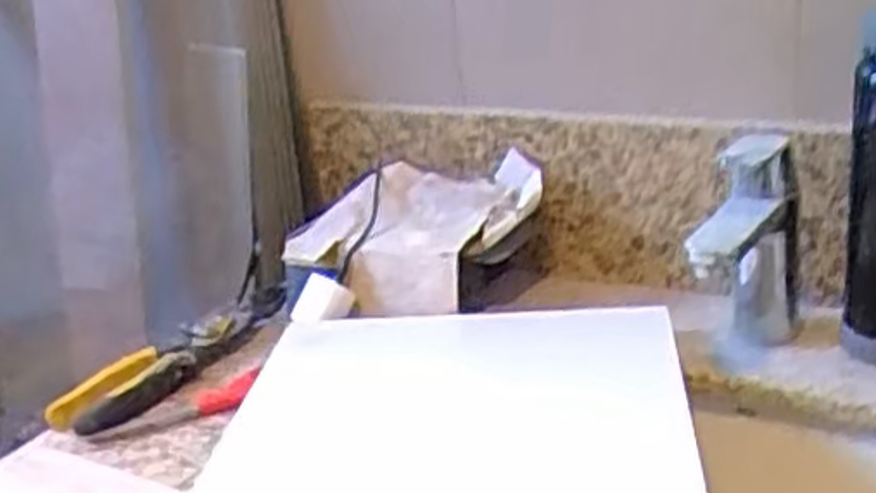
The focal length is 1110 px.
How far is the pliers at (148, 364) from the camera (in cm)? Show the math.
Opposite edges: (49, 427), (283, 298)
Real span across the view ≈ 21.2 cm
Span in pixels = √((283 - 49)² + (427 - 298)²) = 267 px
Distance from the camera = focal length · real span / span in pixels = 1110 · 21.2 / 267 = 88.1 cm
